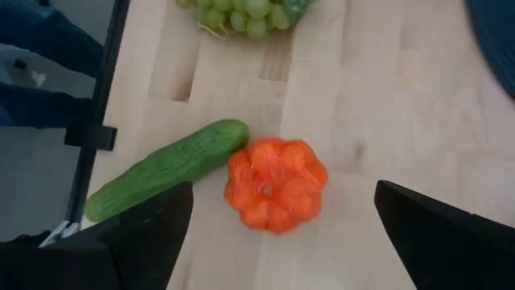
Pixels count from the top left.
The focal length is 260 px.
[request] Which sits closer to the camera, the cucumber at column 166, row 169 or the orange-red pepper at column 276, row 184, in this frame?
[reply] the orange-red pepper
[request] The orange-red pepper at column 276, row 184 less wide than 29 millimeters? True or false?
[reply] false
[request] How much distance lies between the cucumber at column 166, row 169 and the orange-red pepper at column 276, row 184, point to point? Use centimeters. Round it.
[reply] 10 centimeters
